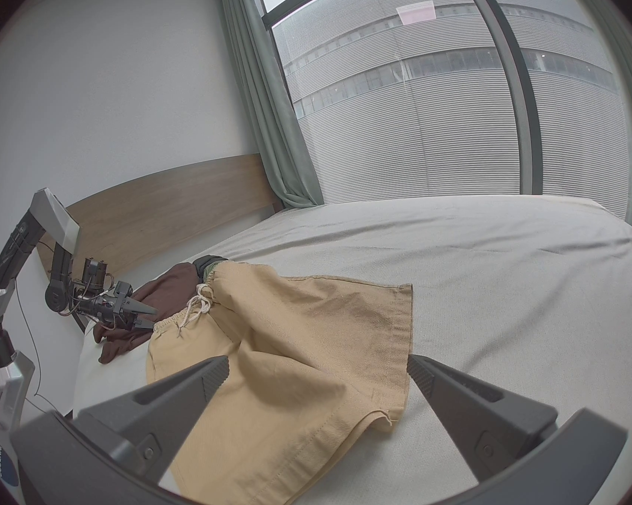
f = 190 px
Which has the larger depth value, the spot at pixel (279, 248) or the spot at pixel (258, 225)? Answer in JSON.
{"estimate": "spot at pixel (258, 225)"}

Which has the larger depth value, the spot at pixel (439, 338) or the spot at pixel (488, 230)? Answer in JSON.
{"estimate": "spot at pixel (488, 230)"}

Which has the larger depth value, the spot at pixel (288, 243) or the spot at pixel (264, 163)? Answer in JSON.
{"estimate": "spot at pixel (264, 163)"}

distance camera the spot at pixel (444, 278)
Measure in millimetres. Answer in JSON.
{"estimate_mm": 291}

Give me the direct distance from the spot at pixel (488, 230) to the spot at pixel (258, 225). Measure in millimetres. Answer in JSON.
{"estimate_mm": 1108}

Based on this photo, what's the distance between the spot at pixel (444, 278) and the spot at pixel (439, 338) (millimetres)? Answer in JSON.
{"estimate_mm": 136}

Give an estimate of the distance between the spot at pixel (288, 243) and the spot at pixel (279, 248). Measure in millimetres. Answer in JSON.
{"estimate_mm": 35}

